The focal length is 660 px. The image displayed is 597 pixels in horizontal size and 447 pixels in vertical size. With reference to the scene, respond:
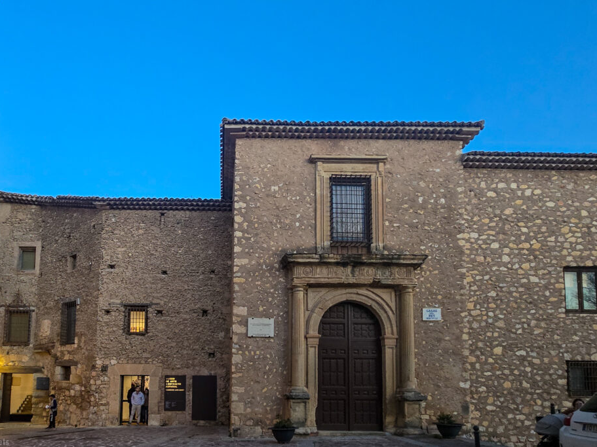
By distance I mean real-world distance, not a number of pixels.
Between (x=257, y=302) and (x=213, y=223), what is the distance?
231 inches

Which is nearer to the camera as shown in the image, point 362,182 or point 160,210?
point 362,182

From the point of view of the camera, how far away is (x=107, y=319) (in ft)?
69.5

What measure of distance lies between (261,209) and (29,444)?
7.70 meters

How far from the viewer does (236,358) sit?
1629cm

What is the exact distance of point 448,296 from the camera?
17.0 m

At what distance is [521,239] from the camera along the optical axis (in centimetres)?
1771

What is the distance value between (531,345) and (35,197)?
1675 cm

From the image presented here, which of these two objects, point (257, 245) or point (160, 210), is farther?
point (160, 210)

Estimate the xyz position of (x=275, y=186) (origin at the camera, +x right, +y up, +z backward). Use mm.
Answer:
(-597, 972, -17258)

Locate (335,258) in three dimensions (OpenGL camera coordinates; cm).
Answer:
(92, -87, -1639)

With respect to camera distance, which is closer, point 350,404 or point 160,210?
point 350,404

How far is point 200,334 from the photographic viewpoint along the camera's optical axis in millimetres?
21183

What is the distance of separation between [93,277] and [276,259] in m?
7.79

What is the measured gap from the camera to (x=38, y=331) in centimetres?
2252

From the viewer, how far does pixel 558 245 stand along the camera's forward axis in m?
17.7

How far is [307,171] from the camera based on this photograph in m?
17.4

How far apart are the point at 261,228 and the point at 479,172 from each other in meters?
6.05

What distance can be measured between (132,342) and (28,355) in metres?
4.17

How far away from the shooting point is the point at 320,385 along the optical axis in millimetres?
16371

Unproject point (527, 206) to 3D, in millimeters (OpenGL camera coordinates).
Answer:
(6125, 456, -17843)
